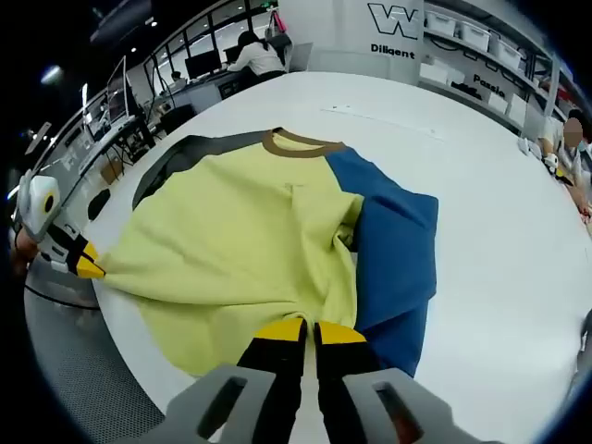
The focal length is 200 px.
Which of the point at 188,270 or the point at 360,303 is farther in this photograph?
the point at 188,270

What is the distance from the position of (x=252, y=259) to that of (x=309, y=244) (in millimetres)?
55

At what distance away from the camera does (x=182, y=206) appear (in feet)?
0.72

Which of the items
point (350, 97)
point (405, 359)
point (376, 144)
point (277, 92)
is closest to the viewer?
point (405, 359)

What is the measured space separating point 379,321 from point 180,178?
333 mm

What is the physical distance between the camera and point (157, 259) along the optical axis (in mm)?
162

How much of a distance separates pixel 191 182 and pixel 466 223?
1.269 feet

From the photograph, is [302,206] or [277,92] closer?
[302,206]

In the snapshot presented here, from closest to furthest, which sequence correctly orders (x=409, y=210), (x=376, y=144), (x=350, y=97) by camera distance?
(x=409, y=210) < (x=376, y=144) < (x=350, y=97)

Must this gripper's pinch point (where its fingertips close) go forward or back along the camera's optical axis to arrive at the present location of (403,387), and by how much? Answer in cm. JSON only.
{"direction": "back", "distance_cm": 8.4}

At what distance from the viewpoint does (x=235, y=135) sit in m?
0.34

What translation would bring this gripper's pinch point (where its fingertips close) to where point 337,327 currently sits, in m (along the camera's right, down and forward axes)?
(0.005, -0.003, -0.032)

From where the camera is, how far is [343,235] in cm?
16.6

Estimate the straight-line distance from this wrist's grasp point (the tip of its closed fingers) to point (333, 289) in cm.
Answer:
1.7

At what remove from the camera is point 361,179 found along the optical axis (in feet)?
0.73

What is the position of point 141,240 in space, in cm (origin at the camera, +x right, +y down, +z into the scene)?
(-20.0, 1.0, 17.3)

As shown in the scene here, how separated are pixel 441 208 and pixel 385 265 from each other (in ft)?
0.45

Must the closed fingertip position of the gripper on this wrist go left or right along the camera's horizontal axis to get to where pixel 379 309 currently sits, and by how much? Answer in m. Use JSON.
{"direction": "right", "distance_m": 0.037}

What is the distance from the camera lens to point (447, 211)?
19.4 centimetres

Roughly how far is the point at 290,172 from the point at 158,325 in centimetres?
23.7

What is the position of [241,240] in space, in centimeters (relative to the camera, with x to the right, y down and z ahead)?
(-6.4, 0.8, 18.3)

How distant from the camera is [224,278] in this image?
0.492 feet

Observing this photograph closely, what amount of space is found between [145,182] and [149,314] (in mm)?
248

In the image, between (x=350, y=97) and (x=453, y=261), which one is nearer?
(x=453, y=261)

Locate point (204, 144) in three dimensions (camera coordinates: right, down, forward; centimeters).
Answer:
(-20.7, -17.5, 32.5)

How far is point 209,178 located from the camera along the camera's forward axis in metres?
0.26

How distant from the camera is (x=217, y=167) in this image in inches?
10.36
